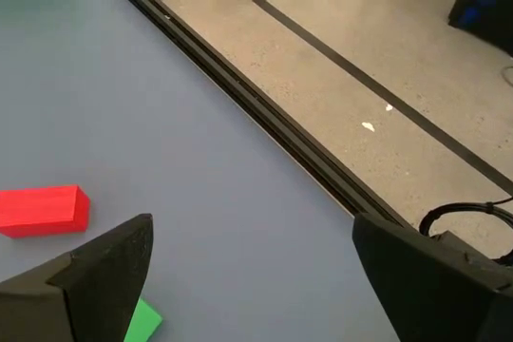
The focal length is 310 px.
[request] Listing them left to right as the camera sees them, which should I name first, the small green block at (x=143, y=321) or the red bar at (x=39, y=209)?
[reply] the red bar
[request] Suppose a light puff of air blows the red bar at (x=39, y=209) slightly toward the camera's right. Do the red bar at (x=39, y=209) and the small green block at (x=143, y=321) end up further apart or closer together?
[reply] closer together
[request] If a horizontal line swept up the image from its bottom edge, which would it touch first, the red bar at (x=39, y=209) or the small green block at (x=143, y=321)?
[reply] the small green block
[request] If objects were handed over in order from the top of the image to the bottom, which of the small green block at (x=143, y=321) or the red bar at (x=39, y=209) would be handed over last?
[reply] the small green block
